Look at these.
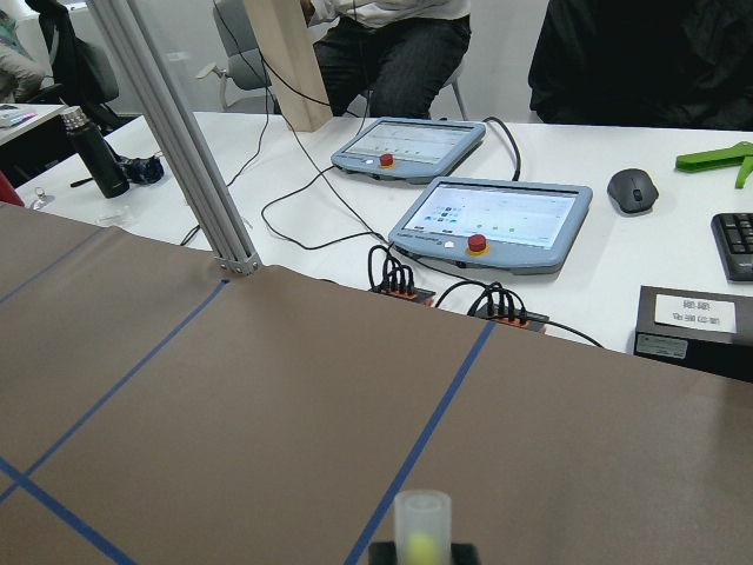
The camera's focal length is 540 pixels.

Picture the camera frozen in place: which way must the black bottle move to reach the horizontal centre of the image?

Right

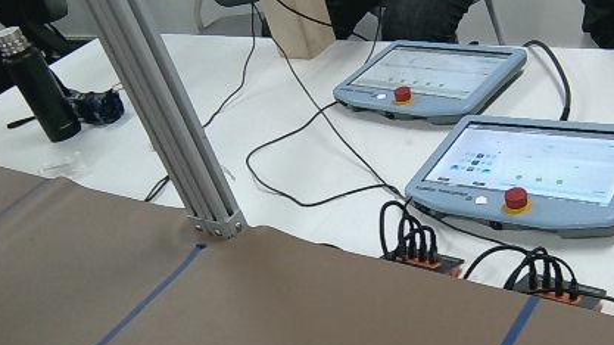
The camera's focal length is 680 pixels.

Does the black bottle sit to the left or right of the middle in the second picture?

Left

